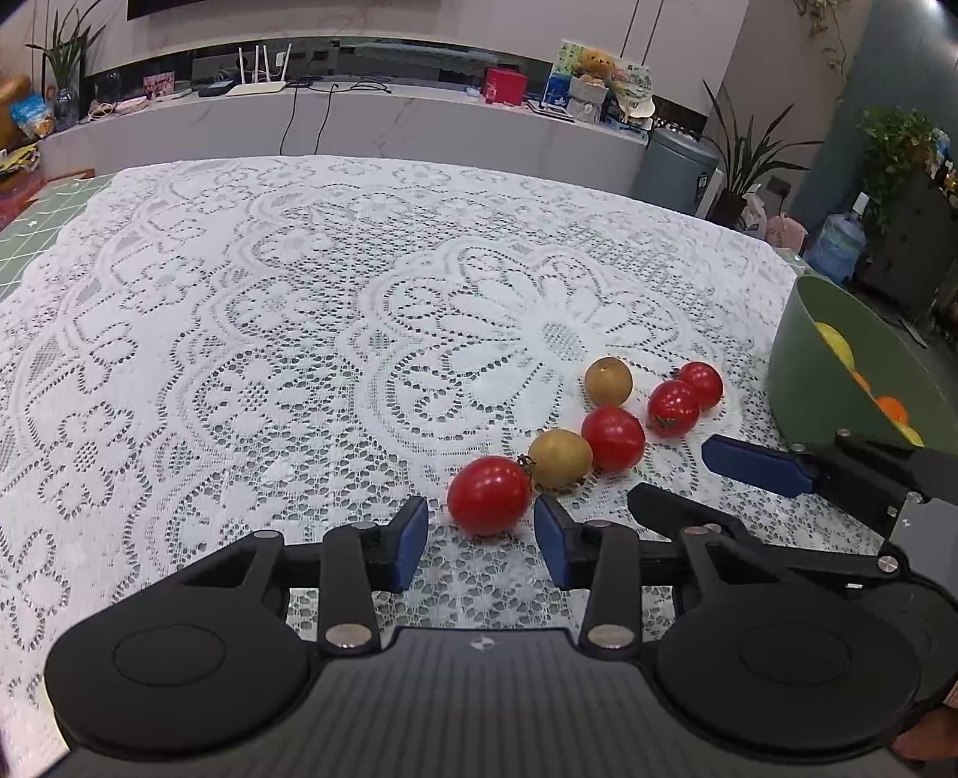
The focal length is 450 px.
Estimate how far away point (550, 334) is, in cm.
27.1
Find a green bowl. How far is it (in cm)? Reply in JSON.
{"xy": [816, 398], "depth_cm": 20.5}
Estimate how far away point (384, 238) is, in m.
0.318
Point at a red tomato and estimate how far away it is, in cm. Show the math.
Position in the image: (490, 492)
Endpoints: (459, 525), (520, 465)
Apparent size = sqrt((520 - 459)**2 + (525 - 465)**2) = 86 px
Actual size ~ 3.3 cm
Distance = focal length * actual size / apparent size = 450 * 3.3 / 86 = 17.3 cm
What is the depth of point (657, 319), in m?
0.316
